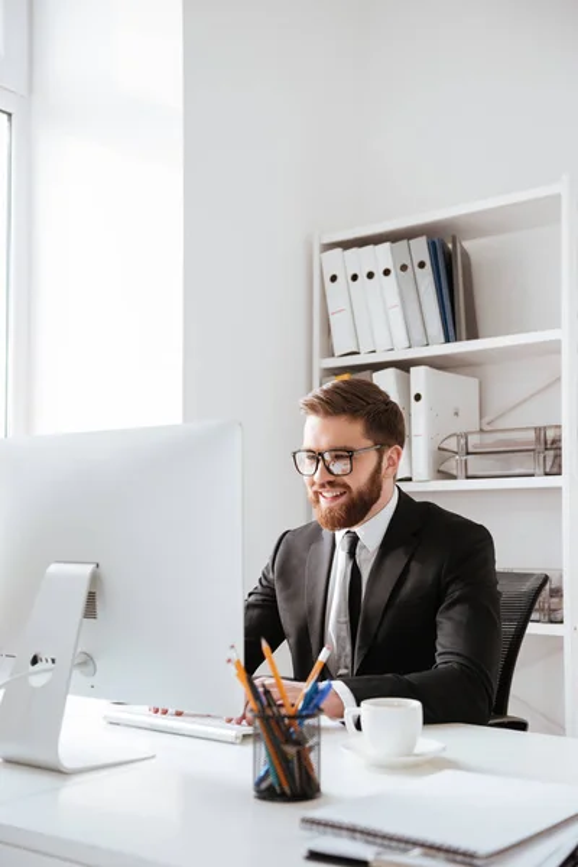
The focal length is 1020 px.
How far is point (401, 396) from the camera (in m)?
2.914
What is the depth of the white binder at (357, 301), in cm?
299.8
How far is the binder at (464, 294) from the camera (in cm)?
291.0
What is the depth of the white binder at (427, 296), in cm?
288.1
